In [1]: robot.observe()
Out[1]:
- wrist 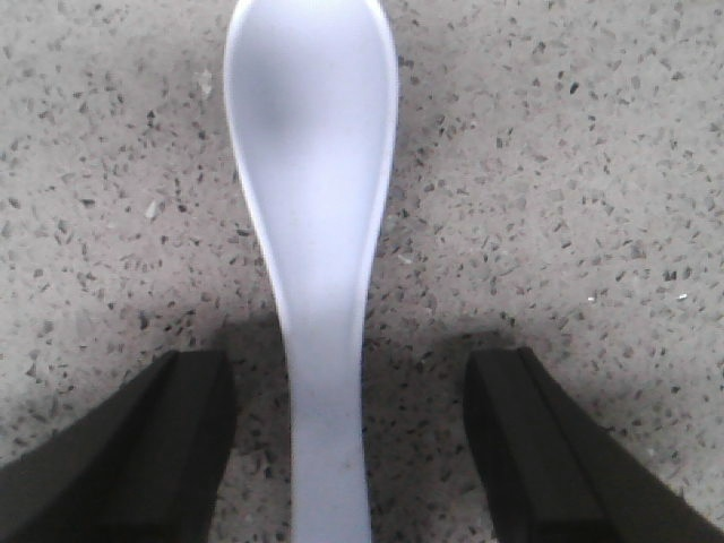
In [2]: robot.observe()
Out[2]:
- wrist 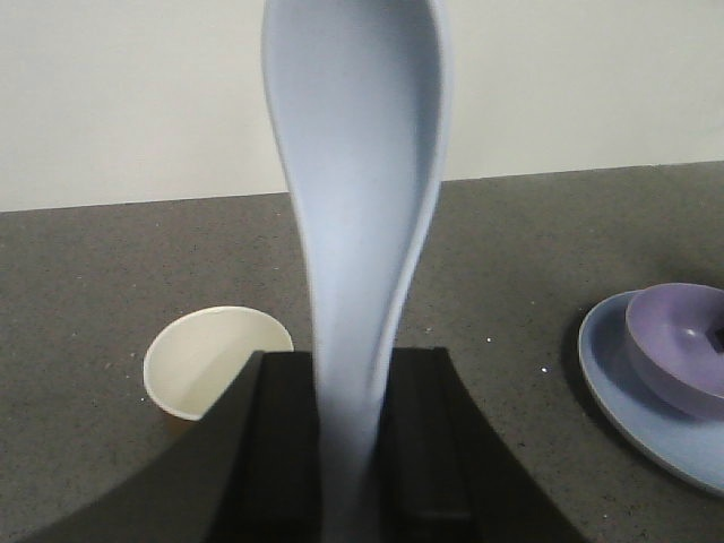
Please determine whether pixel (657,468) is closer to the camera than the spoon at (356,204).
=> No
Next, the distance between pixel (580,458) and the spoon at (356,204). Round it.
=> That's roughly 40cm.
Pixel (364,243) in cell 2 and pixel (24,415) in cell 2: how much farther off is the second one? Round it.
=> Looks like 33cm.
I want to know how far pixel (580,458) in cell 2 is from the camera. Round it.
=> I'd estimate 43cm.
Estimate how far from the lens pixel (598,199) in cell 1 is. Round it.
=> About 14cm from the camera.
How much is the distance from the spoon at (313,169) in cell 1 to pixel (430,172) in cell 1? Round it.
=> Straight line: 3cm.
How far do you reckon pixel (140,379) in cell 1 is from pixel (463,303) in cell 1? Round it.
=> ~8cm
